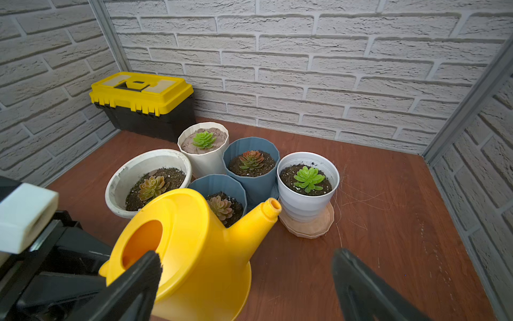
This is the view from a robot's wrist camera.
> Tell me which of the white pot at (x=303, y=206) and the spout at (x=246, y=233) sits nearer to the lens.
the spout
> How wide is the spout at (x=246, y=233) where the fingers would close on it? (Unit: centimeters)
3.0 cm
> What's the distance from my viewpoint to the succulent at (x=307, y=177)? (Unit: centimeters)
39.9 cm
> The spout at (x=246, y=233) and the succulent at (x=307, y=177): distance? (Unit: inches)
10.3 in
